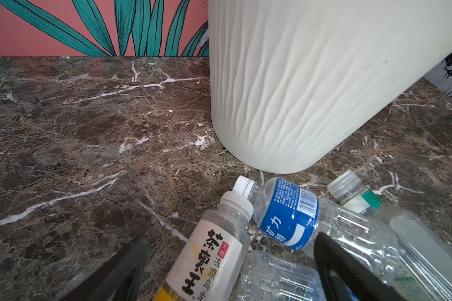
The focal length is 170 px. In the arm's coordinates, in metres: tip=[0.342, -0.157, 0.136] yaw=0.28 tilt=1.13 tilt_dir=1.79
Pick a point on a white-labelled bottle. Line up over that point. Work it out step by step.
White-labelled bottle: pixel (212, 255)
Spot straight below the gripper: (217, 258)
Offset right in the image ≈ -0.004 m
Offset up in the image ≈ 0.002 m
Image right, in the arm's axes = (cos(yaw), sin(yaw)) = (cos(0.28), sin(0.28)) = (0.961, 0.276)
Image up, in the arm's axes = (-sin(yaw), cos(yaw)) = (-0.276, 0.961)
Move = offset right × image right + offset up × image up = -0.004 × (0.961, 0.276) + 0.002 × (-0.276, 0.961) = (-0.004, 0.001) m
Target = tip + move = (0.342, -0.157) + (-0.004, 0.001) = (0.338, -0.156) m
Length of the move = √((-0.004)² + 0.001²) = 0.004 m
Lined up before the move (within 0.02 m)? 0.004 < 0.02, so yes
